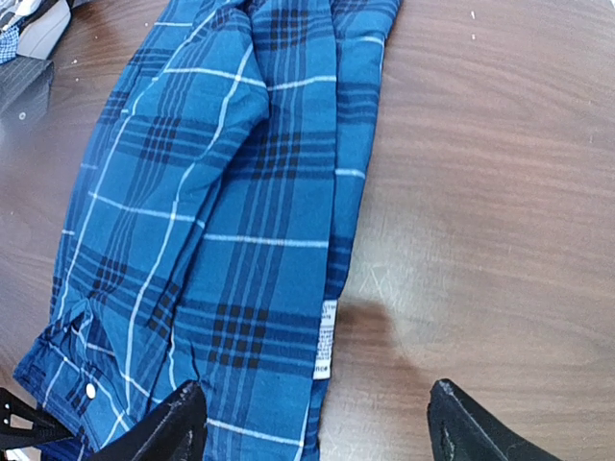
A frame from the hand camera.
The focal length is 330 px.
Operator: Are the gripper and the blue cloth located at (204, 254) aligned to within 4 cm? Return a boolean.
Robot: false
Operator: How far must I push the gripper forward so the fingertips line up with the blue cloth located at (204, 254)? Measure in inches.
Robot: 5.0 in
